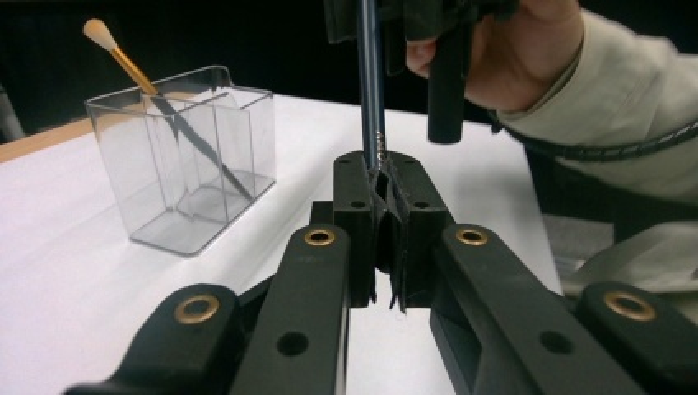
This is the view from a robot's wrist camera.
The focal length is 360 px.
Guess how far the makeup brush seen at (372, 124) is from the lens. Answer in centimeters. 12.2
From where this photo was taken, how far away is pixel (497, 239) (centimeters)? 7.6
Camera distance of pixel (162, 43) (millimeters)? 1383
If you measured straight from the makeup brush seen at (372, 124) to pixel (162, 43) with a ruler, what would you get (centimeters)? 157.0
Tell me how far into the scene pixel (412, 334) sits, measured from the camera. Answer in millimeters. 204
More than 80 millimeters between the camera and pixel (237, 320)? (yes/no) no
